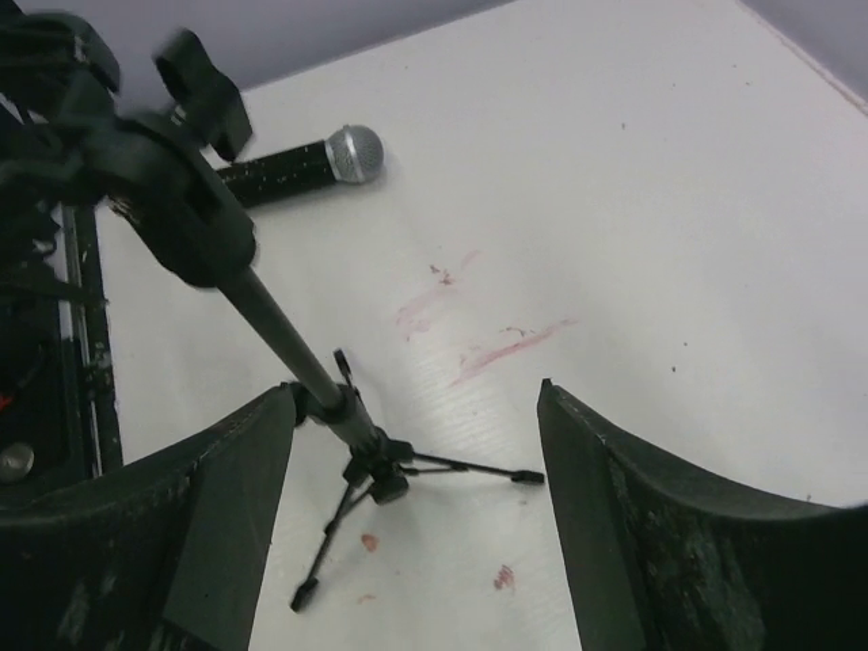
Query: In the approach direction, what's the distance between the fingertips and the microphone?
Result: 33.3 cm ahead.
Query: From the jaws, how far left or right is the microphone?
Result: Looks like 7.0 cm to the left.
